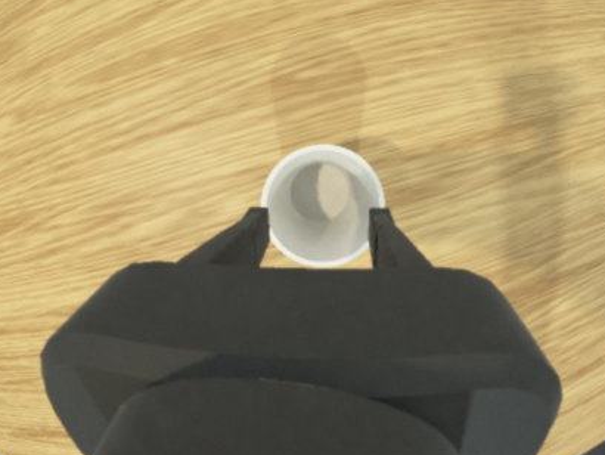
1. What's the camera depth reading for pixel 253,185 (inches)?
12.1 in from the camera.
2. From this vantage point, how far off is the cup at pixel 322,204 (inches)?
It's 12.0 in away.
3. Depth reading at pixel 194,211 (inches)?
Pixel 194,211 sits about 12.3 in away.
